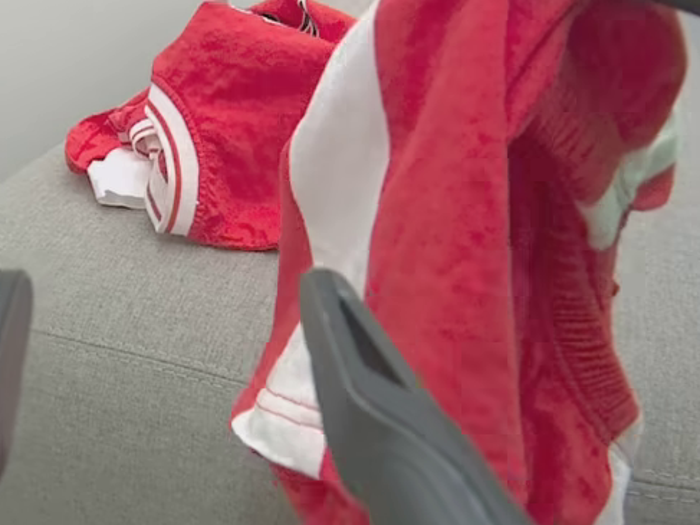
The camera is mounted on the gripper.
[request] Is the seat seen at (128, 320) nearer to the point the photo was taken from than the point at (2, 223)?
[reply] yes
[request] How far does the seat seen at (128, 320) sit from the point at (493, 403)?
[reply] 25.1cm
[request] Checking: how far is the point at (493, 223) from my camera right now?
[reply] 15.4cm
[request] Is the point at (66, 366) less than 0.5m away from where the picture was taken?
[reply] yes
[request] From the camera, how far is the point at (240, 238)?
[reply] 38.9cm
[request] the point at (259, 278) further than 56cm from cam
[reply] no
